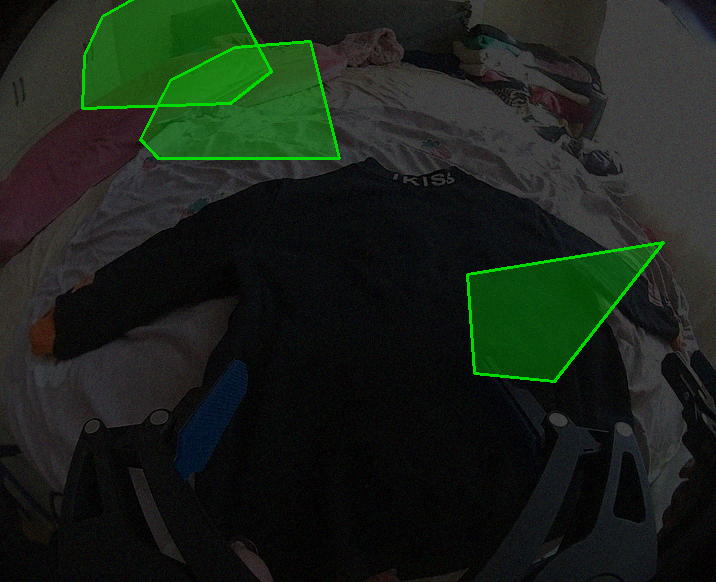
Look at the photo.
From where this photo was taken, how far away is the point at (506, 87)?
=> Approximately 1107 mm.
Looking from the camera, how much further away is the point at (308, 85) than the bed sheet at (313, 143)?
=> Approximately 354 mm.
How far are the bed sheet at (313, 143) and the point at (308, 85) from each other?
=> Approximately 589 mm.
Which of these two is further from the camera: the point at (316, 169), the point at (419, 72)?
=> The point at (419, 72).
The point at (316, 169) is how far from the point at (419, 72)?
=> Approximately 1327 mm.
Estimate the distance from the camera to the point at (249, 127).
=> Approximately 461 mm.
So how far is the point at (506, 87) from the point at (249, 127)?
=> Approximately 1499 mm.
